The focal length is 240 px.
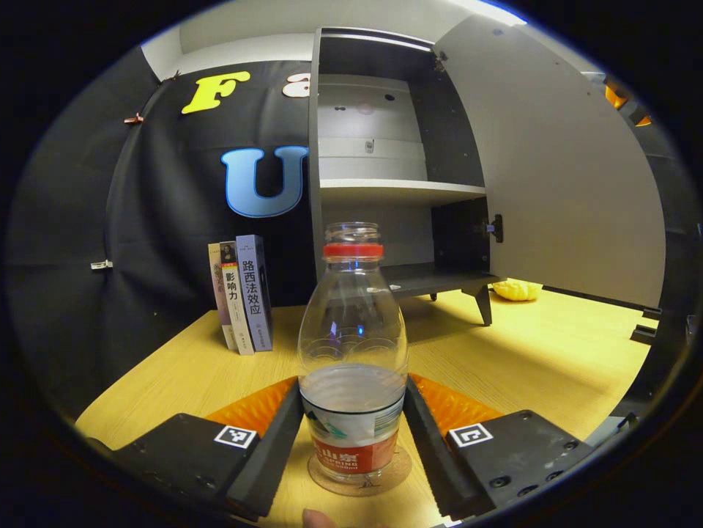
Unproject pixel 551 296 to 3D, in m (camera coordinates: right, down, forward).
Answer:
(0.632, 0.113, 0.530)

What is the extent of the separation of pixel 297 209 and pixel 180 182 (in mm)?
454

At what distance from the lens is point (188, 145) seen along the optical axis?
0.600 m

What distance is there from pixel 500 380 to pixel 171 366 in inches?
22.09

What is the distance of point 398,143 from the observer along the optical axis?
0.608m

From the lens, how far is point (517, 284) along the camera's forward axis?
20.79 inches

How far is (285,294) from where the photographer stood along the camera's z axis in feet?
2.427

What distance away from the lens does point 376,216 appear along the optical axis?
59.1 centimetres

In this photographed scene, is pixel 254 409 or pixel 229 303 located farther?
pixel 229 303

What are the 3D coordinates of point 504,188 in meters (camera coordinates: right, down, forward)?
(0.282, -0.158, 0.343)

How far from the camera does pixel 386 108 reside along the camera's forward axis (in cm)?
59.5

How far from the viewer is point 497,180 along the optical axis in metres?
0.358

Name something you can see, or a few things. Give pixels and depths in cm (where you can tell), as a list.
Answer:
- bottle (353, 352): 9.6 cm
- coaster (362, 487)
- tabletop (529, 352): 29.4 cm

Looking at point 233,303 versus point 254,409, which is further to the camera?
point 233,303

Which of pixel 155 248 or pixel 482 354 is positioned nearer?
pixel 482 354

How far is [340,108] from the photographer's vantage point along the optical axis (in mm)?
566

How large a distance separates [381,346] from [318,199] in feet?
0.925

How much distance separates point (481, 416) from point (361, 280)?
0.094 meters
